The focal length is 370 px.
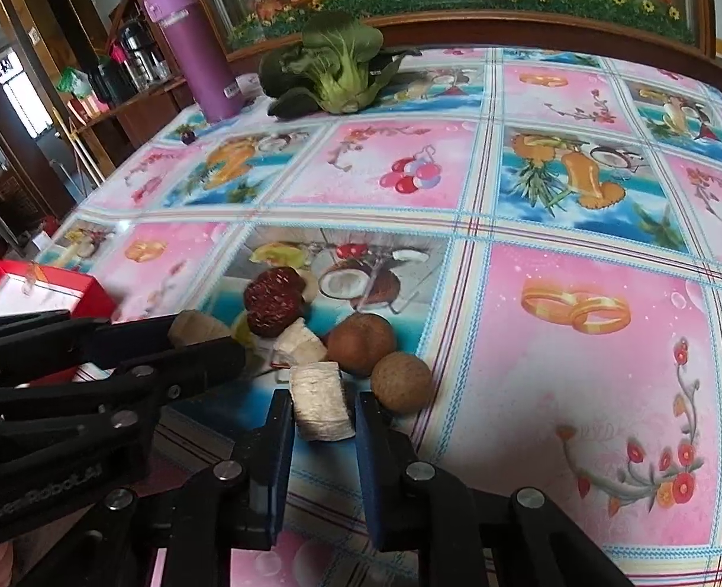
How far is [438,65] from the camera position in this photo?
0.369 m

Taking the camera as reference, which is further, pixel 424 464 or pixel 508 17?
pixel 508 17

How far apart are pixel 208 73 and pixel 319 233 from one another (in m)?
0.357

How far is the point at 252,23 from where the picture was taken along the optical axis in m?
1.072

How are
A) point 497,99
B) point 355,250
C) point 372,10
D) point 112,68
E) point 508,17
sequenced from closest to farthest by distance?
point 355,250, point 497,99, point 508,17, point 372,10, point 112,68

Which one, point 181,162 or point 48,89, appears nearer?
point 181,162

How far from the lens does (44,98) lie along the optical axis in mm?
1316

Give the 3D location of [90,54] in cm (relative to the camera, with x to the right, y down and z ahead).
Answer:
(-147.9, -139.8, 129.8)

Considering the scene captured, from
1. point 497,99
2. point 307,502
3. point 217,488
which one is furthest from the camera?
point 497,99

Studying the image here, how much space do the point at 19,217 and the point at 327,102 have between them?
439.8cm

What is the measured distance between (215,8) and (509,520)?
1.624 meters

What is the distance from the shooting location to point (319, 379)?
0.119 meters

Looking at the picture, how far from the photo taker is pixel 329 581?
0.306 ft

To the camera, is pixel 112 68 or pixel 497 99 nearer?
pixel 497 99

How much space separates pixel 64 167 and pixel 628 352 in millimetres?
4361

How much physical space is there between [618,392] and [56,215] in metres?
3.979

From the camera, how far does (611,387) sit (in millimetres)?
116

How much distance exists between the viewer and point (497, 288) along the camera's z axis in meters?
0.159

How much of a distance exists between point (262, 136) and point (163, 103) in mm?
1250

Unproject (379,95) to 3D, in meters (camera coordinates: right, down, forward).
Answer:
(0.025, -0.216, 0.356)

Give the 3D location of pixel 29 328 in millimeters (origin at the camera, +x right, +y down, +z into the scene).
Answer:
(-135, 13, 103)

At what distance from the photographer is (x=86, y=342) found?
11.5 cm

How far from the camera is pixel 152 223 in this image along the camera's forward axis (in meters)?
0.279
